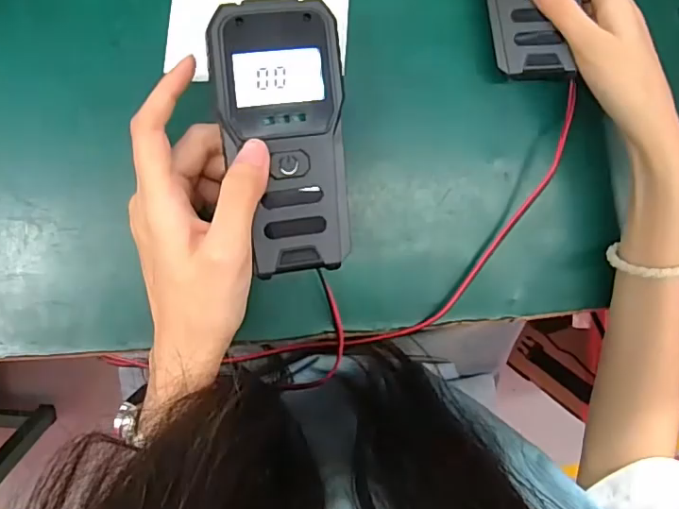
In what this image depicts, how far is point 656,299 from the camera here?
0.966 feet

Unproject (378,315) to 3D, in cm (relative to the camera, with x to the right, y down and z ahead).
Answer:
(2.2, 3.5, 33.2)

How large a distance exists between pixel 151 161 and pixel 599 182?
0.267m

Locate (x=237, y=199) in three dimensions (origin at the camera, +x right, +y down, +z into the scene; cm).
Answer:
(-4.5, -2.4, 25.2)

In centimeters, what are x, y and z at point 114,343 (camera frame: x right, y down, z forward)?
(-12.6, 4.9, 30.7)

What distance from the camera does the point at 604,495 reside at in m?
0.309

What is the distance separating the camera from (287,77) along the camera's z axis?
0.875ft

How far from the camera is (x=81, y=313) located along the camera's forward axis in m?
0.305

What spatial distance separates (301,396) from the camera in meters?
0.446

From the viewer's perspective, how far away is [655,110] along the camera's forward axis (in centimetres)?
26.8

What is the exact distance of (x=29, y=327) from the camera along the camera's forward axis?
0.302m

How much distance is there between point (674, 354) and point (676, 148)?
4.83 inches

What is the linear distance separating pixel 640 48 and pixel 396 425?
310 mm

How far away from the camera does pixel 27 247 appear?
0.301 metres

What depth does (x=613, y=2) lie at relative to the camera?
0.273 m
